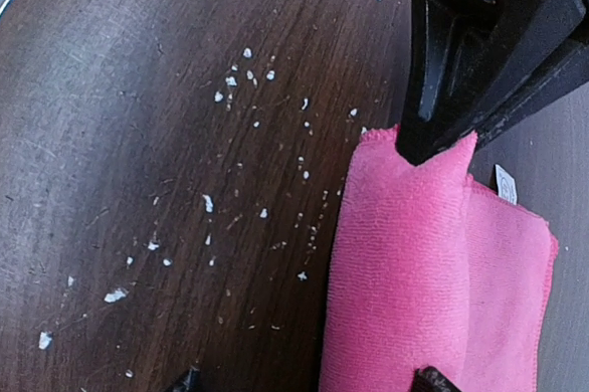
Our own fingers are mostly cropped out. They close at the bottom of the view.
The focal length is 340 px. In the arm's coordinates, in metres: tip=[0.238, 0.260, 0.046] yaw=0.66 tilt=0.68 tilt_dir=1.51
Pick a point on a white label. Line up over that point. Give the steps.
White label: at (507, 190)
Spot straight below the gripper: (267, 353)
Offset right in the image ≈ 0.163 m
Offset up in the image ≈ 0.070 m
Image right, in the arm's axes = (cos(yaw), sin(yaw)) = (cos(0.66), sin(0.66)) = (0.790, 0.613)
Image up, in the arm's axes = (-sin(yaw), cos(yaw)) = (-0.613, 0.790)
Move = offset right × image right + offset up × image up = 0.163 × (0.790, 0.613) + 0.070 × (-0.613, 0.790) = (0.086, 0.155) m
New position = tip + move = (0.238, 0.260) + (0.086, 0.155) = (0.324, 0.415) m
Length of the move = √(0.086² + 0.155²) = 0.177 m
Lined up before moving (within 0.02 m)? 0.177 ≥ 0.02, so no
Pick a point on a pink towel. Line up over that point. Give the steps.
Pink towel: at (442, 267)
Spot straight below the gripper: (267, 353)
Offset right in the image ≈ 0.039 m
Offset up in the image ≈ 0.034 m
Image right, in the arm's axes = (cos(yaw), sin(yaw)) = (cos(0.66), sin(0.66)) = (0.790, 0.613)
Image up, in the arm's axes = (-sin(yaw), cos(yaw)) = (-0.613, 0.790)
Move = offset right × image right + offset up × image up = 0.039 × (0.790, 0.613) + 0.034 × (-0.613, 0.790) = (0.010, 0.051) m
New position = tip + move = (0.238, 0.260) + (0.010, 0.051) = (0.248, 0.311) m
Length of the move = √(0.010² + 0.051²) = 0.052 m
Lined up before moving (within 0.02 m)? 0.052 ≥ 0.02, so no
